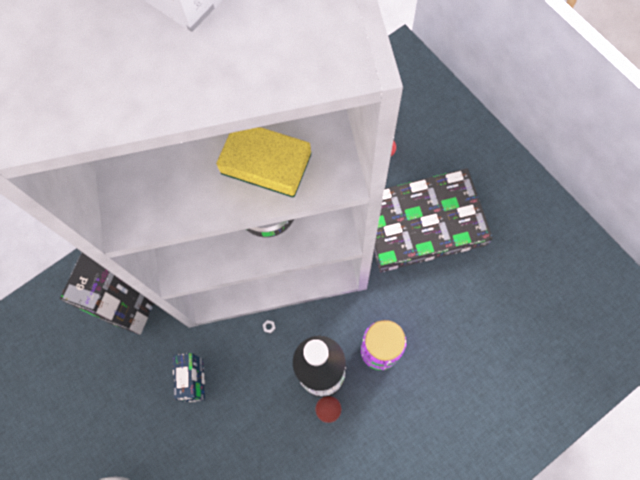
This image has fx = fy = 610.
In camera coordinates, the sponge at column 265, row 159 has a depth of 65 centimetres.
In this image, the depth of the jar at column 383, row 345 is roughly 94 centimetres.
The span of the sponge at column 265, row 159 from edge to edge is 6 centimetres.
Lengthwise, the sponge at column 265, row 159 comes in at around 9 centimetres.
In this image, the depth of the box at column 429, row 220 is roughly 109 centimetres.
